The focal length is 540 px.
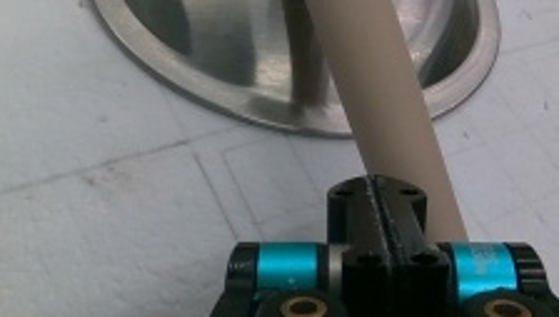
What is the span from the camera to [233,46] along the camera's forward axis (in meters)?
0.167

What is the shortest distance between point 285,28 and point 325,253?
10.6cm

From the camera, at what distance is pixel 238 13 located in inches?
6.85

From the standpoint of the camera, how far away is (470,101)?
17.9 centimetres

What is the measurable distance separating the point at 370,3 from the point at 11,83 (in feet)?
0.322

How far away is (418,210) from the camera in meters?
0.093

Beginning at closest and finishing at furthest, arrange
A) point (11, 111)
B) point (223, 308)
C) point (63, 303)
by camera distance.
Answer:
1. point (223, 308)
2. point (63, 303)
3. point (11, 111)

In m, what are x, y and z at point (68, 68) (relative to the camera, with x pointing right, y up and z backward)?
(-0.059, 0.025, -0.159)

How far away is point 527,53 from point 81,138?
0.517 feet

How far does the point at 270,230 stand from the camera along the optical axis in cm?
13.9

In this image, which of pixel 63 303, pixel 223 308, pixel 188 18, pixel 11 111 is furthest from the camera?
pixel 188 18

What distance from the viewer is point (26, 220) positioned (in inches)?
5.13

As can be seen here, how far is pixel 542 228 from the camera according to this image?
0.502 feet

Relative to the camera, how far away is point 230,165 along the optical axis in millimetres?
149

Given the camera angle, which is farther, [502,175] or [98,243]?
[502,175]

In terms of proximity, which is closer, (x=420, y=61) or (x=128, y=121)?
(x=128, y=121)

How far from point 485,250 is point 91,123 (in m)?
0.109

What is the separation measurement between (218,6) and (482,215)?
10.3 cm

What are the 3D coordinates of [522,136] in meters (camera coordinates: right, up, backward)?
(0.080, 0.007, -0.174)

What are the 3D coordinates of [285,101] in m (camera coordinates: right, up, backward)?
(0.002, 0.017, -0.161)

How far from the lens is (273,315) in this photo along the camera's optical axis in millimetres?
69

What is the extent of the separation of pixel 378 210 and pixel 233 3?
4.18 inches

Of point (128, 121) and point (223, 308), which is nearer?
point (223, 308)
